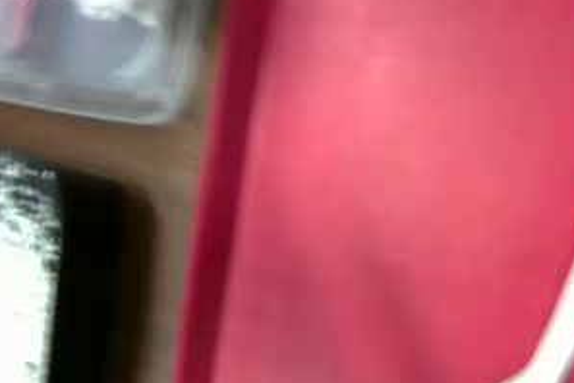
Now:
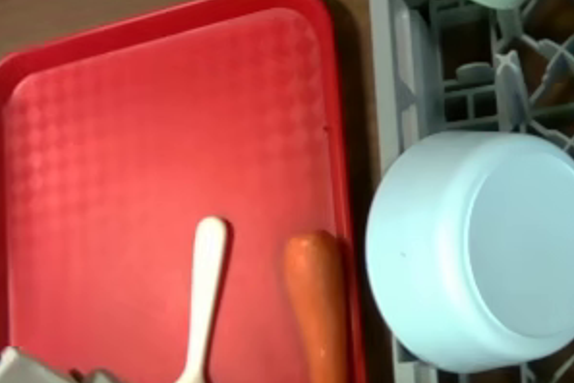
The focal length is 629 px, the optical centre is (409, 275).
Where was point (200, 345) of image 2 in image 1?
out of view
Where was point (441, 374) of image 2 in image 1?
out of view
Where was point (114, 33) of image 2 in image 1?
out of view
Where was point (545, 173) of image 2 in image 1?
out of view
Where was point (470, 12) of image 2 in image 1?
out of view
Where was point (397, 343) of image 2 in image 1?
out of view
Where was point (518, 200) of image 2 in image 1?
out of view
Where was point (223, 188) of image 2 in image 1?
out of view
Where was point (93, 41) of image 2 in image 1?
out of view
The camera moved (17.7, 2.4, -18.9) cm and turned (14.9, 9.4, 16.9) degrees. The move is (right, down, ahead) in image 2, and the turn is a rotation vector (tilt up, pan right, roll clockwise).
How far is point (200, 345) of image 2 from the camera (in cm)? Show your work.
Same point in image 1: out of view, so can't triangulate
Estimated depth: about 41.8 cm
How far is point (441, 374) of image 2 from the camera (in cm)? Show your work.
Same point in image 1: out of view, so can't triangulate
Estimated depth: about 32.9 cm
